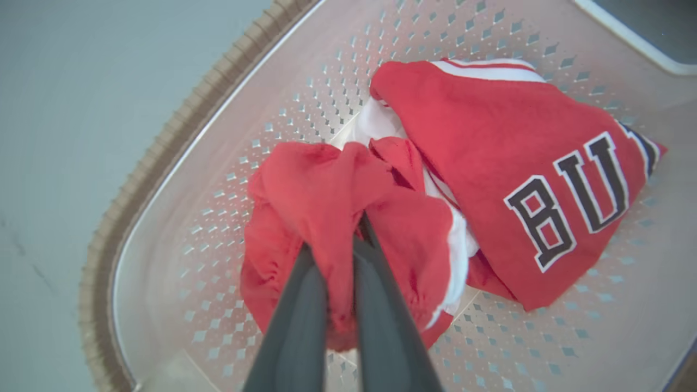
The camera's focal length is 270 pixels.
distance the spot at (545, 252) and the spot at (81, 363)
[a] 23.0 cm
[b] 45.6 cm
Answer: b
What's the distance to the spot at (545, 252) from the camera position?
[a] 72.1 cm
[b] 16.6 cm
[c] 8.0 cm
[d] 34.6 cm
Answer: b
Let me check the distance from the spot at (557, 53) to the spot at (601, 378).
[a] 12.5 cm
[b] 17.5 cm
[c] 24.6 cm
[d] 8.9 cm
Answer: b
Work out how far the spot at (85, 332) is from the camera's viewpoint.
[a] 10.7 cm
[b] 5.3 cm
Answer: a
